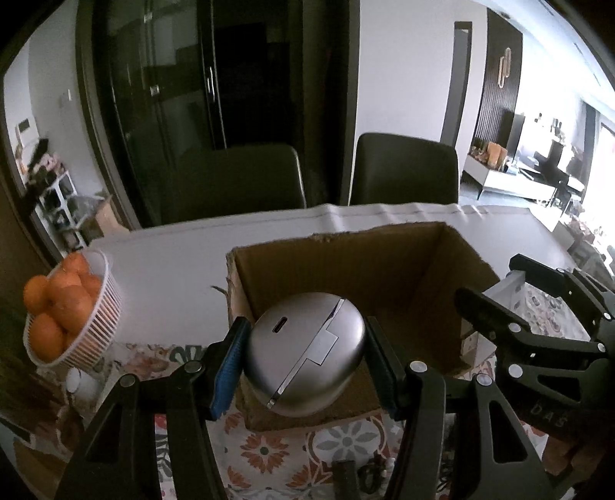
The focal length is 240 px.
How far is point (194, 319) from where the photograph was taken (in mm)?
315

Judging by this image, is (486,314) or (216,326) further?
(216,326)

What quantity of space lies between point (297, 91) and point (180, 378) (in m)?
1.47

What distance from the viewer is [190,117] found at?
1025 millimetres

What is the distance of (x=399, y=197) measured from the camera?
67.3 cm

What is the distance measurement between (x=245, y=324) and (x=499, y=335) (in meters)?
0.12

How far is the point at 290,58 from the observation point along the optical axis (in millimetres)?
960

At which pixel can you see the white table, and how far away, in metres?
(173, 262), 0.396 metres

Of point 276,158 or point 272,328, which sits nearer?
point 272,328

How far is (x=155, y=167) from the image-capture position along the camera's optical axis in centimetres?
119.9

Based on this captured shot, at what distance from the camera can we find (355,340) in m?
0.09

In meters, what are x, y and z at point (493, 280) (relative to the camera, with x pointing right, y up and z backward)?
(0.177, -0.018, -0.169)

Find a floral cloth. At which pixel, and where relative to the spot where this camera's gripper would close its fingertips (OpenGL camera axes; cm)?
(308, 450), offset (0.4, -17.1, -6.7)

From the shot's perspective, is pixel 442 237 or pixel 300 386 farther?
pixel 442 237

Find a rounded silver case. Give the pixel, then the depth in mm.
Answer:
(304, 354), 85 mm

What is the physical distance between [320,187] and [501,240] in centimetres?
133.5

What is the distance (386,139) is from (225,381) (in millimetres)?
725

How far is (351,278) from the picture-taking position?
0.783 feet

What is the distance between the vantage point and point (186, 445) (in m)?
0.04

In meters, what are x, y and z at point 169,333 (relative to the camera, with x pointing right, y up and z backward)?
(-0.199, -0.106, -0.295)

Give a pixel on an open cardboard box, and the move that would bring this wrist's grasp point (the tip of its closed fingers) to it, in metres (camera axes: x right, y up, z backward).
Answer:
(346, 239), offset (0.036, 0.054, -0.073)
